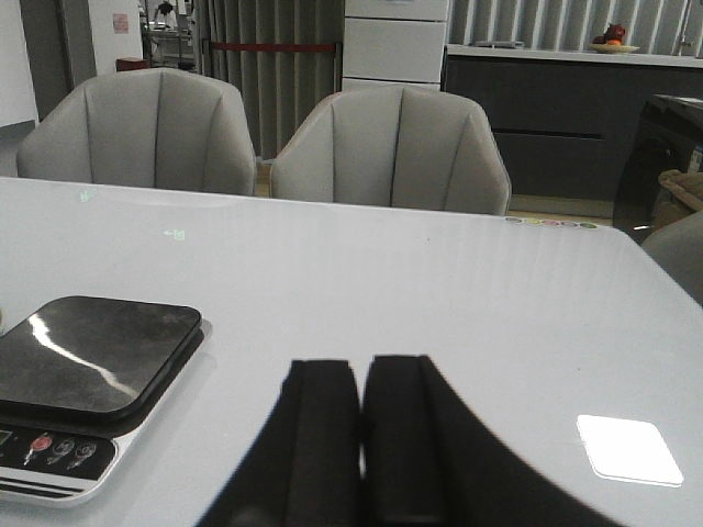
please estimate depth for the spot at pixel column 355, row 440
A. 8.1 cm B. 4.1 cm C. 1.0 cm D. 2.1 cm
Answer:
A
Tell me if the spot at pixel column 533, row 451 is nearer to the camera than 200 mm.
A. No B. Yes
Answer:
A
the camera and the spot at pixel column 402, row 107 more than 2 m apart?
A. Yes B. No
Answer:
B
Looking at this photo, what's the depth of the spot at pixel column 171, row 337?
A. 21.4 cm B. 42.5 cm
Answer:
B
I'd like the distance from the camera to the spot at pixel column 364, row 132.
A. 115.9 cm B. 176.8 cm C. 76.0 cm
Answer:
A
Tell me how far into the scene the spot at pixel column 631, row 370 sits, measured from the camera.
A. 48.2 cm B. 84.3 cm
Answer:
A
